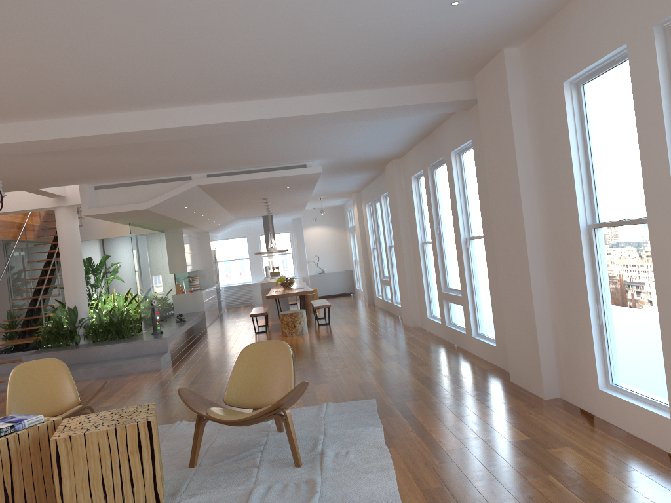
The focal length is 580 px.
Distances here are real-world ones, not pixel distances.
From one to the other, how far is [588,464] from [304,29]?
312 cm

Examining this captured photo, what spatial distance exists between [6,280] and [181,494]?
1196 centimetres

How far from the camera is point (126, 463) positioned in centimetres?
329

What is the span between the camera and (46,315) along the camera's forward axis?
32.3ft

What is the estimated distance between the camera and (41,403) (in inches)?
189

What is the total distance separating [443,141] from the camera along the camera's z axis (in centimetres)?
687

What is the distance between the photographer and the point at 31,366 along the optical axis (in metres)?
4.92

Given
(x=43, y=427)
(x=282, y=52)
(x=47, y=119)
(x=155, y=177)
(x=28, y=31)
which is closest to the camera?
(x=28, y=31)

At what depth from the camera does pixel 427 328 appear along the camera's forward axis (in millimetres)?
8791

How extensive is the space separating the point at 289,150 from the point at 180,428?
3807mm

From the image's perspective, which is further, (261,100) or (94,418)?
(261,100)

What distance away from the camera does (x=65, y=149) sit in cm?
554

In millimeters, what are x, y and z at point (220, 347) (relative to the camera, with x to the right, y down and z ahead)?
(-1904, 1590, 9623)

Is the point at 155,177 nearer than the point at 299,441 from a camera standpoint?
No

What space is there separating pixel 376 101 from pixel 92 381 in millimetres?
5414

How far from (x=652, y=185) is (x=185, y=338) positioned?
9.64 meters

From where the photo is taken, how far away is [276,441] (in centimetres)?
432

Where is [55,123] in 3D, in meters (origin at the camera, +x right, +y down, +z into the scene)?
(-2.45, -1.12, 5.08)

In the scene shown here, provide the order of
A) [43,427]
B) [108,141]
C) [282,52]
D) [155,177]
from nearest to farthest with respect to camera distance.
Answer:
[43,427] < [282,52] < [108,141] < [155,177]

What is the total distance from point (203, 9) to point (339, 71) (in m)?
1.61

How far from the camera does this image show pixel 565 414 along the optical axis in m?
4.19

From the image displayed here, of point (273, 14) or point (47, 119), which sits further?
point (47, 119)

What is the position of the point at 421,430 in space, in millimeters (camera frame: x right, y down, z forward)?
(619, 1297, 4206)
